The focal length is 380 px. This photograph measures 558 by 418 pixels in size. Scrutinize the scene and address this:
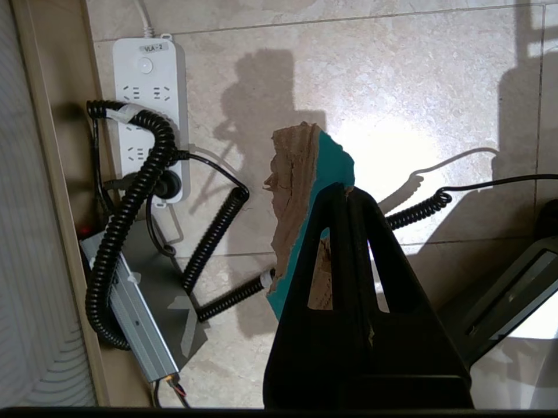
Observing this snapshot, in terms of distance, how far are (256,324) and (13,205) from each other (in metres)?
0.37

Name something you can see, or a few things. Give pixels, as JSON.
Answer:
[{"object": "torn cardboard scrap", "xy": [303, 191]}]

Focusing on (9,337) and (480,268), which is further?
(480,268)

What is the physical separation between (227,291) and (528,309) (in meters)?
0.43

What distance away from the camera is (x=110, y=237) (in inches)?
19.10

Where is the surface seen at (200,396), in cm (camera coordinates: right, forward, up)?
(-13.8, 67.9, -33.2)

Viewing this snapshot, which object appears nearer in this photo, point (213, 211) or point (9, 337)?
point (9, 337)

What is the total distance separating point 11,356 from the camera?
435 millimetres

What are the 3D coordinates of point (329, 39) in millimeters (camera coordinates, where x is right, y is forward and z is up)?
(71, 532, 239)

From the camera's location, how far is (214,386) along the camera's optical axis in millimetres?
671

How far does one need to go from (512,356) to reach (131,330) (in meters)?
0.46

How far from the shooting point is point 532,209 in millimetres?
544

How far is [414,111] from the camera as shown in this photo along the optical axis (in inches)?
21.15

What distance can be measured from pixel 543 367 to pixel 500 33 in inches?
17.05

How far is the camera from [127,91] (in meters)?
0.55

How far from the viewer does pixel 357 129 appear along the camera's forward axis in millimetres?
551

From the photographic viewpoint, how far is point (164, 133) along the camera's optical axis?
508 millimetres
